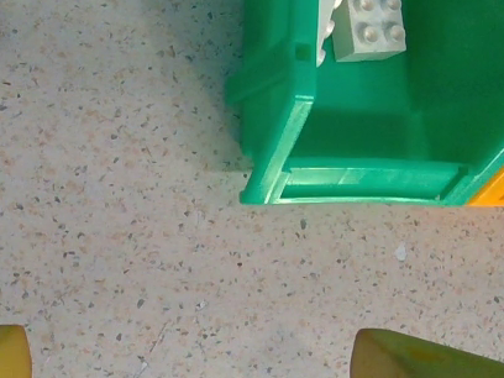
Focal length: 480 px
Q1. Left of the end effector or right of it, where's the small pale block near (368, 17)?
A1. right

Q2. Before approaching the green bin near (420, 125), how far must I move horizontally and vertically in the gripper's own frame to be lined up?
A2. right 5.1 inches, down 0.9 inches

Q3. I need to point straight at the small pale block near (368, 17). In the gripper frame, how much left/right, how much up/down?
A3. right 3.6 inches, up 1.3 inches

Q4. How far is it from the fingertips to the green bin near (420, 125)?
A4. approximately 9.0 inches

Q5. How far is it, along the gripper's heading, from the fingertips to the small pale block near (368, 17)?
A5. approximately 7.6 inches

